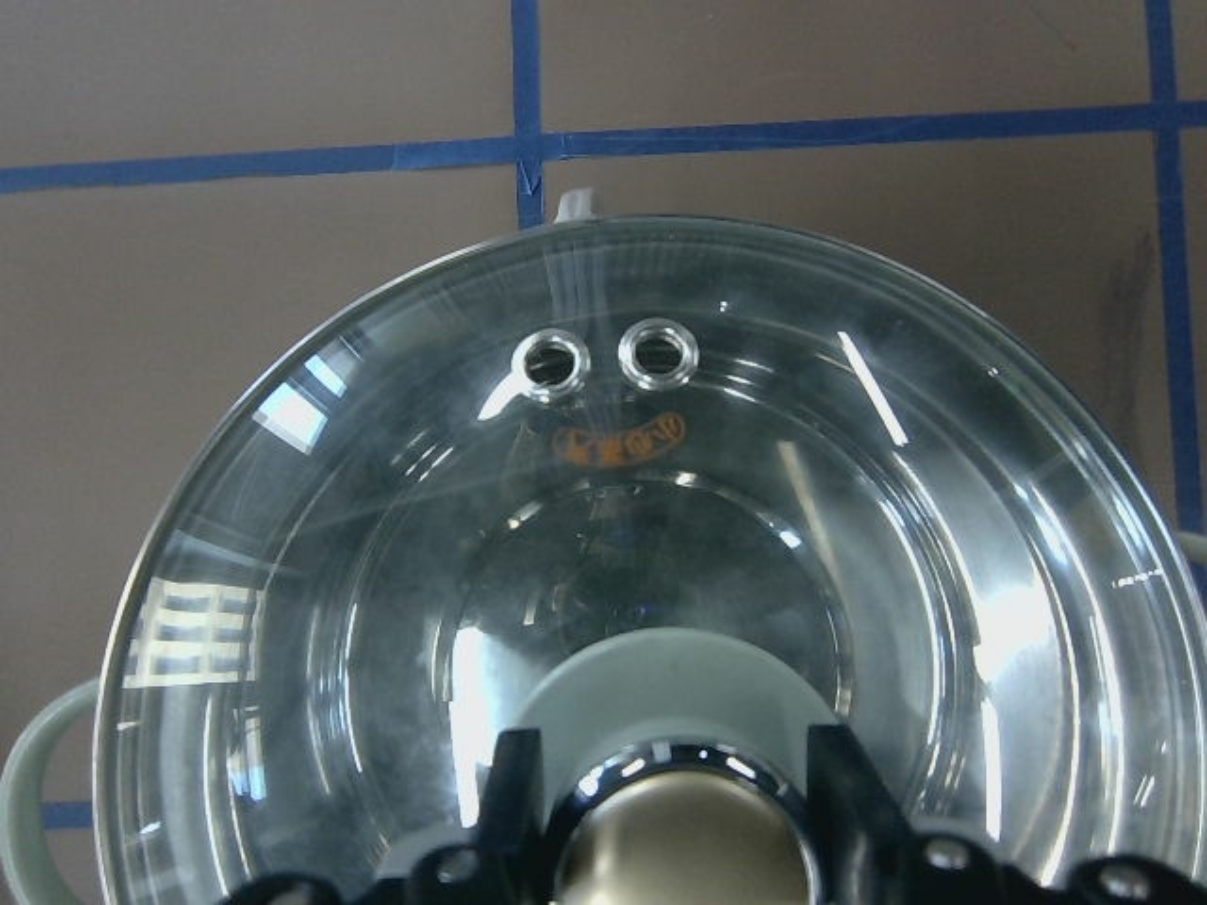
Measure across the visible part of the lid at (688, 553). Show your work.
True span ≈ 21.8 cm
Edges: (136, 567), (1169, 542)
Span in the image = sqrt((1169 - 136)^2 + (567 - 542)^2) = 1033 px
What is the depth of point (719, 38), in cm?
32.8
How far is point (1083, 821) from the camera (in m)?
0.204
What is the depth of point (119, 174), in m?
0.326
